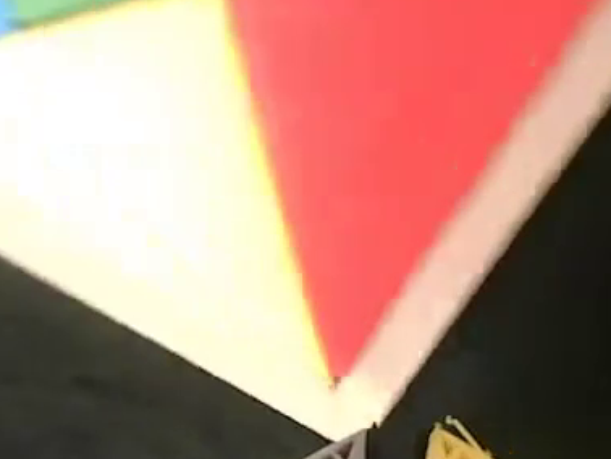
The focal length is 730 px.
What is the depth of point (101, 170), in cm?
12.9
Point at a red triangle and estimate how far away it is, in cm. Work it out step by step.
Position in the image: (401, 125)
Opposite edges: (229, 2), (479, 172)
Size in pixels = sqrt((479 - 229)^2 + (172 - 2)^2) = 302 px
Actual size: about 4.9 cm
Depth = focal length * actual size / size in pixels = 730 * 4.9 / 302 = 11.8 cm
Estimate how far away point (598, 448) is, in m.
0.14
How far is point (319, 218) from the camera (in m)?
0.13
